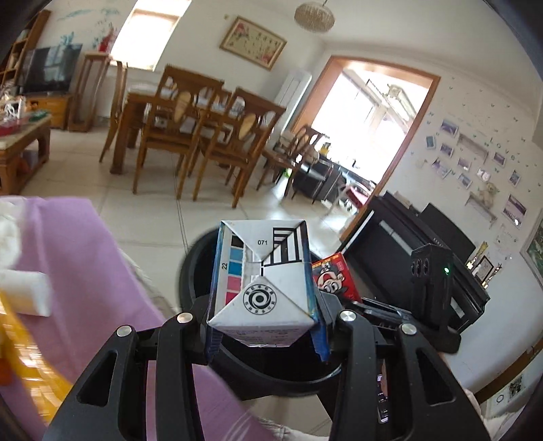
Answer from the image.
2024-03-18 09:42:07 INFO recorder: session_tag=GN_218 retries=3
Query: Compared with the spot at pixel <291, 195>, is the white carton at <261, 285> farther from the camera?
Result: no
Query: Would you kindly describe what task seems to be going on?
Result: The gripper seems to be holding a box over a round black container, perhaps to place it inside or lift it out.
Query: When you look at this picture and think about how far things are from the camera, which would you say is nearer, the spot at pixel <294, 94> or the spot at pixel <265, 335>?
Result: the spot at pixel <265, 335>
Query: As seen in the photo, which lies farther from the camera: the spot at pixel <340, 138> or the spot at pixel <118, 115>?
Result: the spot at pixel <340, 138>
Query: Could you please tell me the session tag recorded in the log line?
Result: GN_218
Query: Estimate the distance that separates the white carton at <261, 285> and the spot at pixel <387, 132>. (in feet) No need to be exact.
Result: about 17ft
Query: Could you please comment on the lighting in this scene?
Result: The room is brightly lit, with strong daylight making the windows look washed out.
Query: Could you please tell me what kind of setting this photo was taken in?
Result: A home living and dining area
